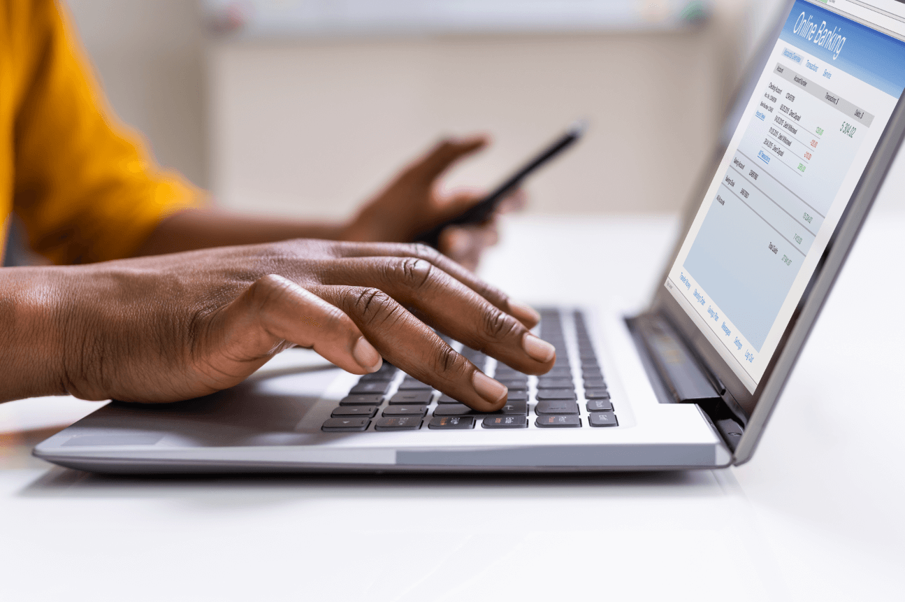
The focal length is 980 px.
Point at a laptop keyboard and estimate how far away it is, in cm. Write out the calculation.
Location: (522, 404)
Edges: (324, 423), (601, 377)
Apparent size = √((601 − 324)² + (423 − 377)²) = 281 px
Real size ≈ 10.2 cm
Distance from the camera = focal length × real size / apparent size = 980 × 10.2 / 281 = 35.6 cm
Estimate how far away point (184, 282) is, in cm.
37.4
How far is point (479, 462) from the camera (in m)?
0.310
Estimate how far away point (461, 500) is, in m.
0.307
